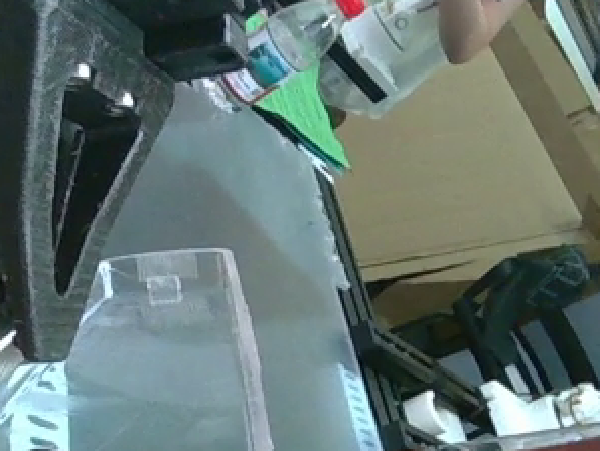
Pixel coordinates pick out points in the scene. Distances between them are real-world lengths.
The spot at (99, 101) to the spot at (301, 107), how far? 910 millimeters
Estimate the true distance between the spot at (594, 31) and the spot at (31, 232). 862 millimeters
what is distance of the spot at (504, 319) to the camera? 3057 millimeters
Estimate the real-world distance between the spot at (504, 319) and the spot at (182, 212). 2587 millimeters
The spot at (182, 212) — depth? 646 millimeters
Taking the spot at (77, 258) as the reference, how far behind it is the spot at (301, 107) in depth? 899 millimeters
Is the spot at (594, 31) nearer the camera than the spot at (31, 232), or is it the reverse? the spot at (31, 232)
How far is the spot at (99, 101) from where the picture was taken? 182 millimeters
